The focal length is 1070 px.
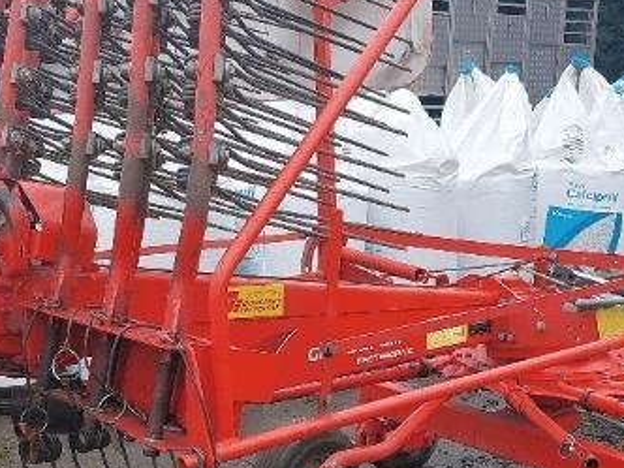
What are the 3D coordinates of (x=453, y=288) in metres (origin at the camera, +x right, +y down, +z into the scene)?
(0.53, 0.21, 4.00)

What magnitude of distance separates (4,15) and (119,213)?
0.91 m

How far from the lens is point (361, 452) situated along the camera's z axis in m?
3.10

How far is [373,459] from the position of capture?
316 centimetres

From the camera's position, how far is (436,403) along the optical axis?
10.7 ft

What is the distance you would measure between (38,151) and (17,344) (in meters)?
0.58

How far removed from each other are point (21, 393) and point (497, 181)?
5758 millimetres

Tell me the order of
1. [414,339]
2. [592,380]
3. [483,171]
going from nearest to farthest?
[414,339] → [592,380] → [483,171]

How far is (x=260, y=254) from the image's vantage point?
23.7 feet

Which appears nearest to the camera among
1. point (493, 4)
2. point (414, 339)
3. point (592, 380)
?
point (414, 339)

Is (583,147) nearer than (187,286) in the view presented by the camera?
No

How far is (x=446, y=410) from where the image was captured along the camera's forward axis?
167 inches

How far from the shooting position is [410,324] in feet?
11.0

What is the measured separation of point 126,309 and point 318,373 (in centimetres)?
61

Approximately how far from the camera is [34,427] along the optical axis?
9.60 feet

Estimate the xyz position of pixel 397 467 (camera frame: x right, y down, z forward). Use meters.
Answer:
(0.44, 1.20, 5.43)

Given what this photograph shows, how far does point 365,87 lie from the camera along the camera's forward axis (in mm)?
3868

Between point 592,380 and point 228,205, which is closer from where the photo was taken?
point 228,205

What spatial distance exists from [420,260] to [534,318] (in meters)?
4.33

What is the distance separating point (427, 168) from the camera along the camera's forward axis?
8.05m

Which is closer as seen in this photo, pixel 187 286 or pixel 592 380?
pixel 187 286

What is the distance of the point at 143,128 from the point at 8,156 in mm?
612

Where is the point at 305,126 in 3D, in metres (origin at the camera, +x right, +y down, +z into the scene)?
(-0.02, -0.29, 2.97)
